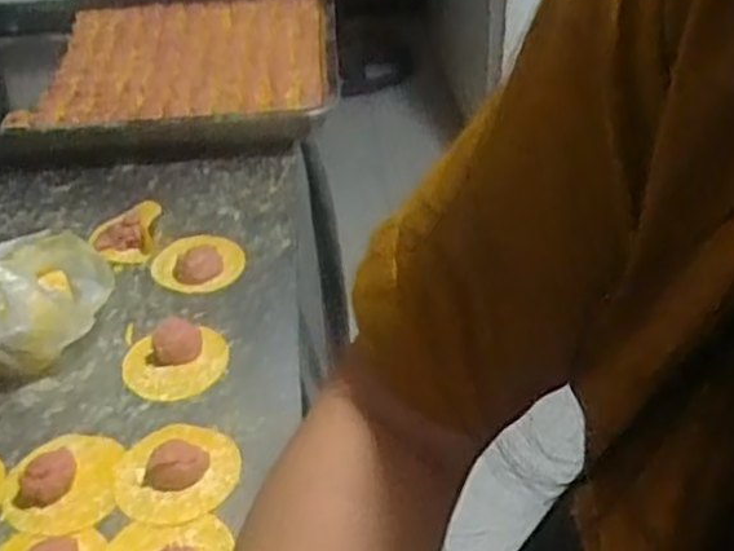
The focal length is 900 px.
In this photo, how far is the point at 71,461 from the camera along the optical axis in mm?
604

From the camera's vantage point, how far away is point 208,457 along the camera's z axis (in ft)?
2.019

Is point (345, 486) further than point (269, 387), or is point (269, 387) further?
point (269, 387)

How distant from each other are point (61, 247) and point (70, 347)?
81mm

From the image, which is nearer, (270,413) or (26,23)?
(270,413)

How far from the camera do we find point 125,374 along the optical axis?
0.688 meters

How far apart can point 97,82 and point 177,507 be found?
1.987ft

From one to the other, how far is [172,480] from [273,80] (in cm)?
57.1

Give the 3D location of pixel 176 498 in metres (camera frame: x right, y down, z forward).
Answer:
(-0.127, 0.148, 0.597)

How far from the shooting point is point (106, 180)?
909mm

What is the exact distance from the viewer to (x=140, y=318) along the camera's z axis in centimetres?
75.2

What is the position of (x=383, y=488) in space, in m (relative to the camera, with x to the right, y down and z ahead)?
(0.005, 0.073, 0.311)

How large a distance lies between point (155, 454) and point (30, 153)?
19.05 inches

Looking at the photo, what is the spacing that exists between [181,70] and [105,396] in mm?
512

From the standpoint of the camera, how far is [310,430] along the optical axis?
1.069 feet

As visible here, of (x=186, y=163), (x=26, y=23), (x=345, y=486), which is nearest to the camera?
(x=345, y=486)

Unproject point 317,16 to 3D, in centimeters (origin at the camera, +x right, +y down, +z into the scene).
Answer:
(-6.5, -33.6, 115.8)

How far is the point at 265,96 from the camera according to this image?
99.6cm

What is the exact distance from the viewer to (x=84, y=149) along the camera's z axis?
0.954 meters

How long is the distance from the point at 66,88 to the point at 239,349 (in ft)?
1.477

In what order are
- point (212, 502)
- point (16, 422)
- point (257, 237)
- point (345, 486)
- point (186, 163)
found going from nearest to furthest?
point (345, 486) → point (212, 502) → point (16, 422) → point (257, 237) → point (186, 163)

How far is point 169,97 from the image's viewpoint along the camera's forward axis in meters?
1.036

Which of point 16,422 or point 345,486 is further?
point 16,422
